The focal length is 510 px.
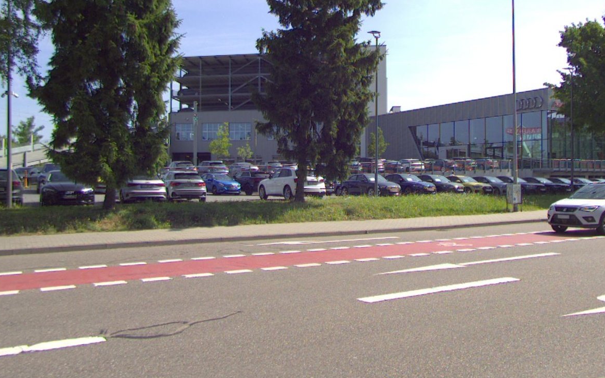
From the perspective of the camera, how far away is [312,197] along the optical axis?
832 inches

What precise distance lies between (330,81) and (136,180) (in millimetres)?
8390

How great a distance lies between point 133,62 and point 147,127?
2272 mm

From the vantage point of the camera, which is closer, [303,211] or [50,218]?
[50,218]

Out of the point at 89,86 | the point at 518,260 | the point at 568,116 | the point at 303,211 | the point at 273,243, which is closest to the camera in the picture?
the point at 518,260

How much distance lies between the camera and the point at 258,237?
13.9 m

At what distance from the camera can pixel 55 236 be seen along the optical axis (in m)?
12.8

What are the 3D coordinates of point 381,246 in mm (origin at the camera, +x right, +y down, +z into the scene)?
(1800, 1259, 11705)

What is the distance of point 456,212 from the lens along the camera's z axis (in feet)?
69.1

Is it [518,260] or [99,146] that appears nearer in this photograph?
[518,260]

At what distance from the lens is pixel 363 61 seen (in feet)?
63.1

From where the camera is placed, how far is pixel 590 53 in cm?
3381

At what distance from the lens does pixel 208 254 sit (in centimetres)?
1060

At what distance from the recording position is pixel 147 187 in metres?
20.4

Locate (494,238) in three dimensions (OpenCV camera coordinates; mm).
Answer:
(4908, 1215, 13077)

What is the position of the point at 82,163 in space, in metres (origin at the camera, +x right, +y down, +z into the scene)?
(-6.49, -0.73, 15.02)

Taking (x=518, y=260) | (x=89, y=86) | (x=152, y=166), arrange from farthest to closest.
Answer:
(x=152, y=166), (x=89, y=86), (x=518, y=260)

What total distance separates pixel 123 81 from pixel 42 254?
707cm

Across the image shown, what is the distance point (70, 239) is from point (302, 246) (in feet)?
18.8

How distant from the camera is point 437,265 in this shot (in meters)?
8.88

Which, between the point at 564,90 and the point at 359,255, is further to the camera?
the point at 564,90

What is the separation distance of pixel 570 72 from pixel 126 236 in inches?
1364

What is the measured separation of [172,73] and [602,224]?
15.0 meters
